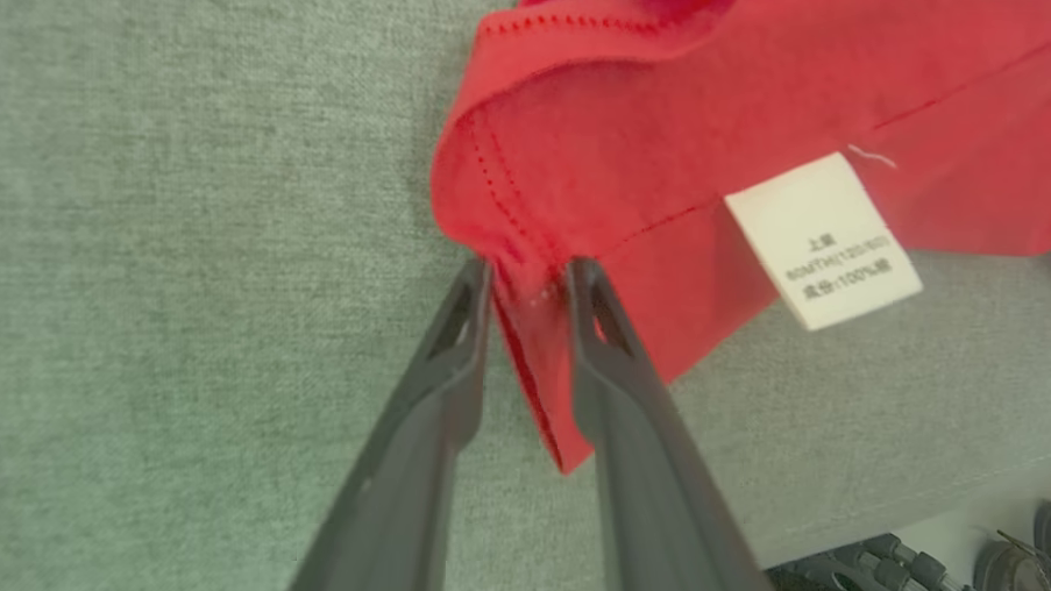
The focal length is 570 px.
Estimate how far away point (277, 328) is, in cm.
10.4
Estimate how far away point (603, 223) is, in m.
0.117
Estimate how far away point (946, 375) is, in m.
0.181
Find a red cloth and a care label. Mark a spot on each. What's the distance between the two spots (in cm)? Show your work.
Red cloth: pixel (796, 0), depth ≈ 10.9 cm
Care label: pixel (828, 250), depth ≈ 11.2 cm
Difference in the image plane ≈ 5.0 cm
Depth difference = 11.2 - 10.9 = 0.3 cm
Distance = √(difference in the image plane² + depth difference²) = √(5.0² + 0.3²) = 5.0 cm
